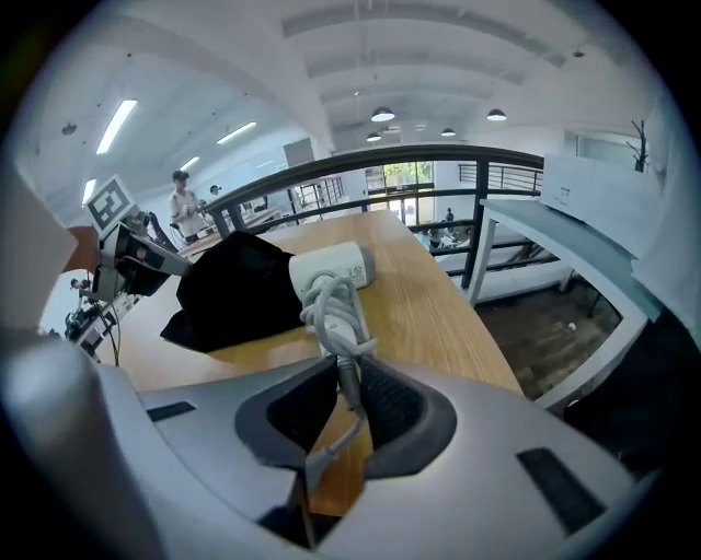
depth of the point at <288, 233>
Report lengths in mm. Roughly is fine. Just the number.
645
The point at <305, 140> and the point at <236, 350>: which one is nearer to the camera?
point at <236, 350>
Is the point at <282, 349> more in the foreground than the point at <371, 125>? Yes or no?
Yes
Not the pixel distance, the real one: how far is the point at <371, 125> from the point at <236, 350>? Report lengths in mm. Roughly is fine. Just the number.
6979
